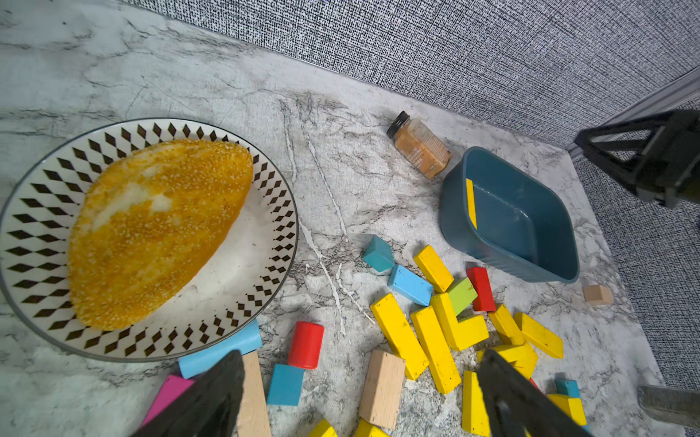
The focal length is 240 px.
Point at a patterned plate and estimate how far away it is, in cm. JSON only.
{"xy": [237, 284], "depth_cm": 23.6}
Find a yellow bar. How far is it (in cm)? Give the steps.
Pixel: (390, 317)
Endpoints: (389, 343), (413, 330)
Size in pixels = √((413 - 389)² + (343 - 330)²) = 27 px
True size ≈ 3.3 cm
Depth = focal length · true size / size in pixels = 240 · 3.3 / 27 = 29.3 cm
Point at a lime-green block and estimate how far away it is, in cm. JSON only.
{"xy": [460, 292], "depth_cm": 33.7}
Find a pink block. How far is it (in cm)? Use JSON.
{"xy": [176, 384], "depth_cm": 19.2}
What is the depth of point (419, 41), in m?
0.409
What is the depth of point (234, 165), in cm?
22.1
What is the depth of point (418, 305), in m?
0.322
